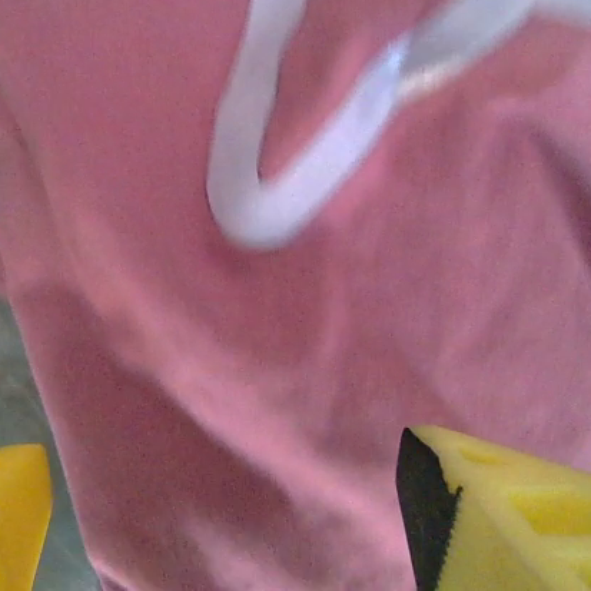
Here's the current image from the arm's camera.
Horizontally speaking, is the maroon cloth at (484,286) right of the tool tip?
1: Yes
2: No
1
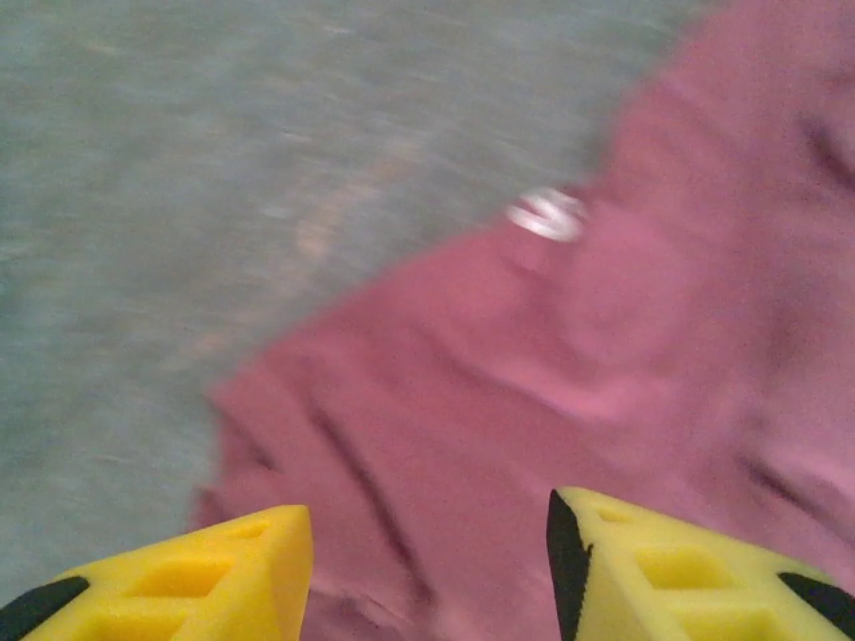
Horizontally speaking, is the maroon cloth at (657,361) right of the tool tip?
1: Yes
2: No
1
